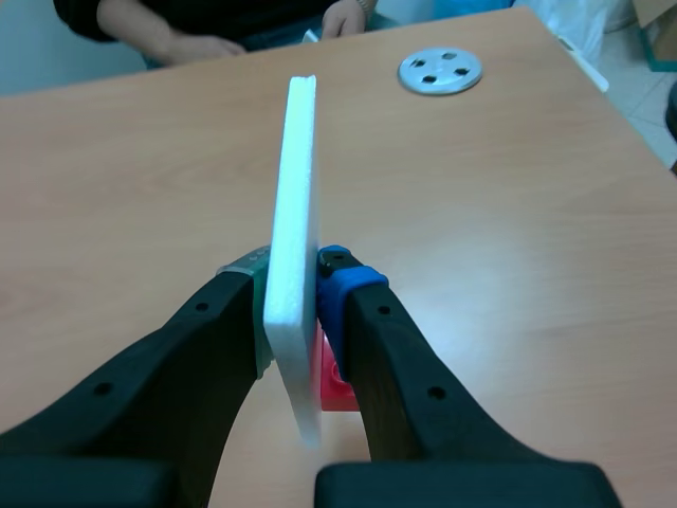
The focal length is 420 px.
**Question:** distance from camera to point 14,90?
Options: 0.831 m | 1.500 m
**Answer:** 0.831 m

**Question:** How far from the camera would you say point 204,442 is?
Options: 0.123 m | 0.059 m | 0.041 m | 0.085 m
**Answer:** 0.085 m

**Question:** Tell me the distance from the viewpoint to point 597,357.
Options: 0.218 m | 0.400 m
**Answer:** 0.218 m

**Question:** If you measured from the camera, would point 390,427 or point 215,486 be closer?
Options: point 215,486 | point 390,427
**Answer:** point 390,427

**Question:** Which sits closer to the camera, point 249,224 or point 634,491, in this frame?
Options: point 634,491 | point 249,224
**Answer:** point 634,491

